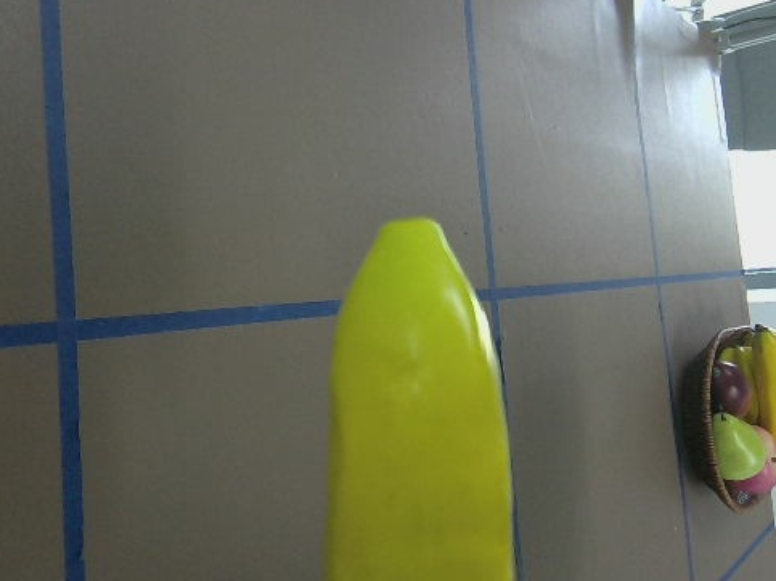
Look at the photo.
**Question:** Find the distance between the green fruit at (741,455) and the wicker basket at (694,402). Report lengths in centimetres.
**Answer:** 7.6 centimetres

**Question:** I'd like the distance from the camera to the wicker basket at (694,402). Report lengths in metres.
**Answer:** 0.913 metres

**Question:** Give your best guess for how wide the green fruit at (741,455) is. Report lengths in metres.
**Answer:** 0.057 metres

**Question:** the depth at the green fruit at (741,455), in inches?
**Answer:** 34.2 inches

